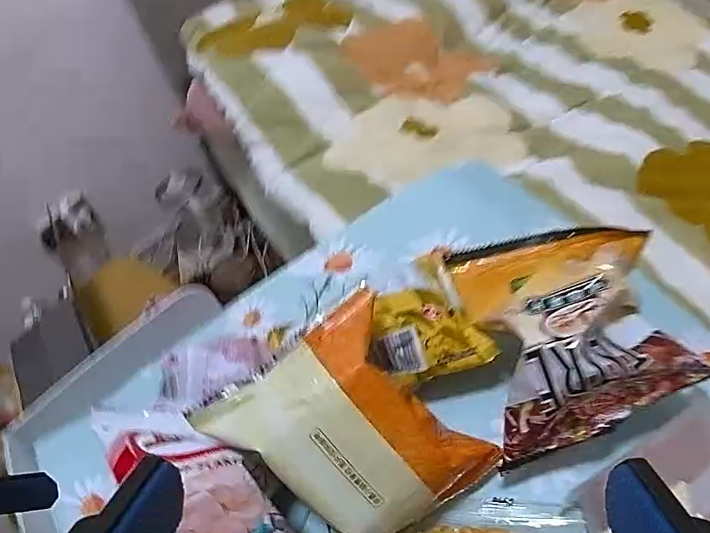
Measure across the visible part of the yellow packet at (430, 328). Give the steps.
True size ≈ 4.8 cm
Opposite edges: (423, 290), (439, 375)
Apparent size = √((439 - 423)² + (375 - 290)²) = 86 px
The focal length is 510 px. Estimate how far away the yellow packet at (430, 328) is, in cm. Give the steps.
Depth = focal length × true size / apparent size = 510 × 4.8 / 86 = 28.5 cm
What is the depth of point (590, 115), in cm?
68.6
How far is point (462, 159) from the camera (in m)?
0.653
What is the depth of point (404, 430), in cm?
21.5
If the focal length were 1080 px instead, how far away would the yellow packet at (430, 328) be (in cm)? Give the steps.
Depth = focal length × true size / apparent size = 1080 × 4.8 / 86 = 60.3 cm
